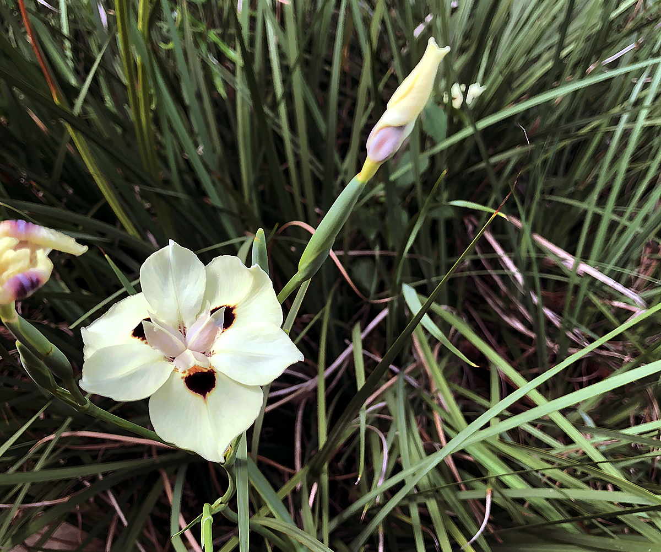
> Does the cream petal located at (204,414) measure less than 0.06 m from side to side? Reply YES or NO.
YES
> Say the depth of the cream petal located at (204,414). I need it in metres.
0.132
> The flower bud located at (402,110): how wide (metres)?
0.009
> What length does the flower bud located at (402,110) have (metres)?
0.042
